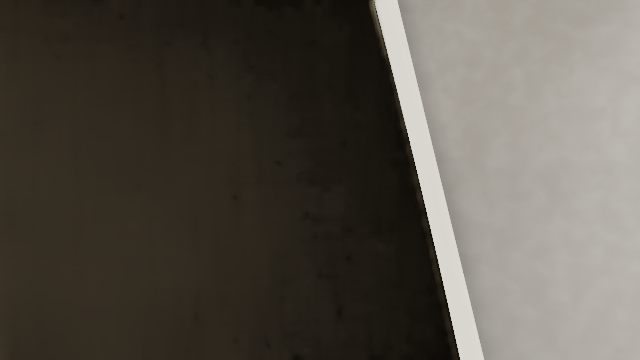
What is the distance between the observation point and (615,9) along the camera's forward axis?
36.11 inches

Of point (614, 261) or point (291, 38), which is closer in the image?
point (291, 38)

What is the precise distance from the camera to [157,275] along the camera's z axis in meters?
0.089

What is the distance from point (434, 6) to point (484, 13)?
0.123 metres

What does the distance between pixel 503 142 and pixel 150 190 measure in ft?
3.117

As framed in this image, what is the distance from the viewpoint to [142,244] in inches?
3.42

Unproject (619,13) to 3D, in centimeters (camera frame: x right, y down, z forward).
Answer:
(65.3, -36.3, 91.2)

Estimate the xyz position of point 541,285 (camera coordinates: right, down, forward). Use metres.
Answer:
(0.445, 0.212, 0.841)

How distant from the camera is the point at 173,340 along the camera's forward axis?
0.089m

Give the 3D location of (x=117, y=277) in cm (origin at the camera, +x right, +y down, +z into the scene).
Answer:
(-3.8, 1.8, 7.9)

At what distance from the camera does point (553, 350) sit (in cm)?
80.9

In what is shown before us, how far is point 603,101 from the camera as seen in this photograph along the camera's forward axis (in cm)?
88.2

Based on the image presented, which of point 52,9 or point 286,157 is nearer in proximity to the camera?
point 52,9

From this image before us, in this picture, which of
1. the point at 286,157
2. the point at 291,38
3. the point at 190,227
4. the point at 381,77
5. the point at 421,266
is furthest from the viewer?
the point at 381,77

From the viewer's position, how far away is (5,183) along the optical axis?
0.062m

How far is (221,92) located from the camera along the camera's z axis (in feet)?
0.451

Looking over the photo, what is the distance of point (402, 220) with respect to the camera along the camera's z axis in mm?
562

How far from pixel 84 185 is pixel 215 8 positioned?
0.312 feet

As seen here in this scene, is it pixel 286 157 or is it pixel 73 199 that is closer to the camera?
pixel 73 199

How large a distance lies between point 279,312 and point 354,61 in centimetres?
37.8

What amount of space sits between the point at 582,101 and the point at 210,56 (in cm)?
97.5

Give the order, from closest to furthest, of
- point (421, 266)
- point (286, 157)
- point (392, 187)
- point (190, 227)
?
point (190, 227), point (286, 157), point (392, 187), point (421, 266)
